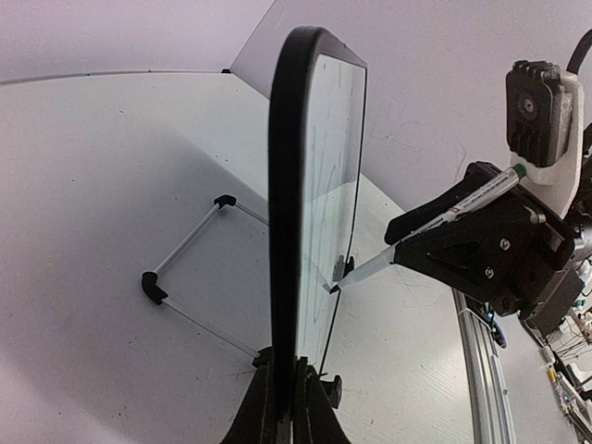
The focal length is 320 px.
quick q: the surface at column 126, row 311 farther from cam than the surface at column 203, row 122? Return a boolean.
Answer: false
Need to know how much deeper the surface at column 251, row 212 is than the surface at column 164, row 363. Roughly is fine. Reply in plain English.
Answer: The surface at column 251, row 212 is 18 centimeters farther back.
Depth comparison between the surface at column 264, row 33 and the surface at column 437, row 215: which is farther? Reply in plain English.
Answer: The farther one is the surface at column 264, row 33.
